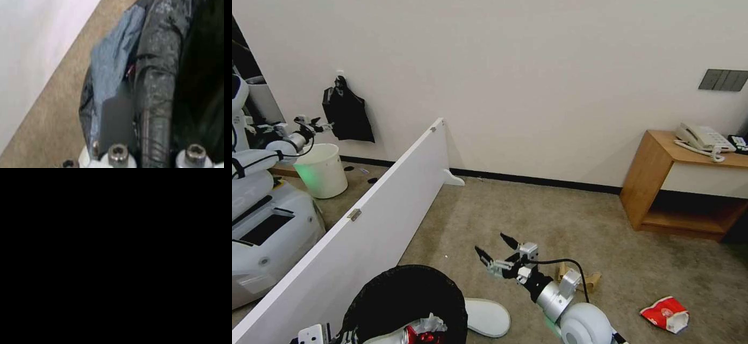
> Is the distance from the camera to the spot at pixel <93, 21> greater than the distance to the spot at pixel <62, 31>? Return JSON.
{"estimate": true}
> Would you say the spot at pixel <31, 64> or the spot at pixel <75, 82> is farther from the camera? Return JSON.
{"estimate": "spot at pixel <75, 82>"}
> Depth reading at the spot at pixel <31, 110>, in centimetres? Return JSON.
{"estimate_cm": 51.9}
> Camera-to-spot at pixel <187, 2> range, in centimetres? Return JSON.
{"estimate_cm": 12.7}
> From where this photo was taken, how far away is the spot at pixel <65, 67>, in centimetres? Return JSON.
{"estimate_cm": 58.4}
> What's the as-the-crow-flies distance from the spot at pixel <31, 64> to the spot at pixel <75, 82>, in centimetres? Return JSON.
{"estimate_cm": 13.8}
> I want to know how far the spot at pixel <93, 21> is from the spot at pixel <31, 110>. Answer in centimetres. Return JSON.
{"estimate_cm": 25.3}
